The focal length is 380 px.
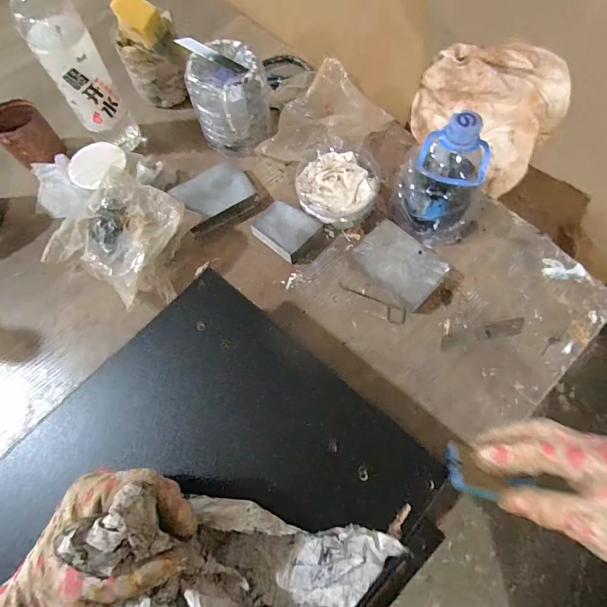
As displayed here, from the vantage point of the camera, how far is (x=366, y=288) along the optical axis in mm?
460

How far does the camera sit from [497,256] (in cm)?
46.6

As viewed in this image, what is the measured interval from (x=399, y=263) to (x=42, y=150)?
0.514m

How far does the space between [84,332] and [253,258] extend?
0.714ft

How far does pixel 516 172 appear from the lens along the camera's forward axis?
0.483m

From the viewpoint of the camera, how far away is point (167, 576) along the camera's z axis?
225mm

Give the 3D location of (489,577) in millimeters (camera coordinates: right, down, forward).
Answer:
(533, 784, 1096)

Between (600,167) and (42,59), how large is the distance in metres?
1.325

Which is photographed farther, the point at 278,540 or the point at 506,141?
the point at 506,141

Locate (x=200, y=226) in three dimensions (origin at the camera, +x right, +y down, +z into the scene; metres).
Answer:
(-0.127, -0.094, 0.473)

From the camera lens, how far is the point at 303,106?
1.811ft

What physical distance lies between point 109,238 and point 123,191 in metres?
0.056

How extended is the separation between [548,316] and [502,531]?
100.7cm

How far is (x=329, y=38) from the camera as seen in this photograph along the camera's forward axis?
610 millimetres

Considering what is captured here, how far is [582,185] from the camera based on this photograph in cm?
114.9

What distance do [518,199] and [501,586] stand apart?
1.094 meters

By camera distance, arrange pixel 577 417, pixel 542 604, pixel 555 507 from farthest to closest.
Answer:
pixel 577 417, pixel 542 604, pixel 555 507

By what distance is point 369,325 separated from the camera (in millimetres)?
442

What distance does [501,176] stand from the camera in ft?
1.614

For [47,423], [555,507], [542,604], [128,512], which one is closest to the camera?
[128,512]

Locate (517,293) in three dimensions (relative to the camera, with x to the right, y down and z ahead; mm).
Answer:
(250, -12, 447)

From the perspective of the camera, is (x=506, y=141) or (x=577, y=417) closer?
(x=506, y=141)

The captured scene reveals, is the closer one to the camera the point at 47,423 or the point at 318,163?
the point at 47,423
